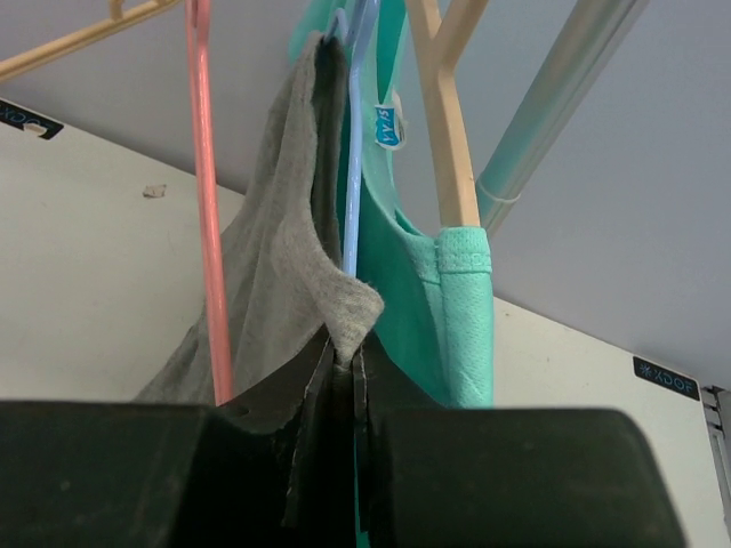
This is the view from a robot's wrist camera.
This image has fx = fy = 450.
the teal garment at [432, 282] forward distance from tips along the tool axis ... 0.7 cm
sideways alignment to the teal garment ... right: 2.7 cm
